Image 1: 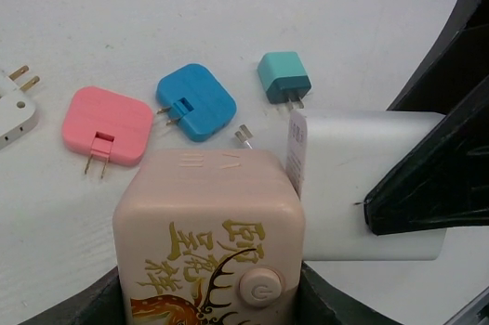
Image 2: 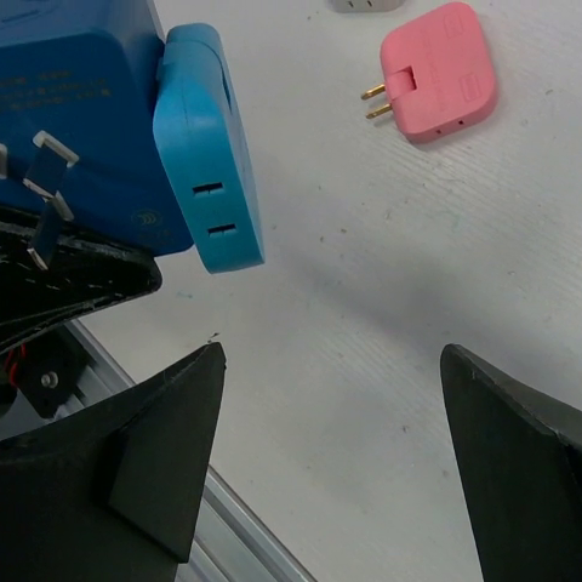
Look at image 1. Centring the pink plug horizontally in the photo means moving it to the right.
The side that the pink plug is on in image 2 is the right.
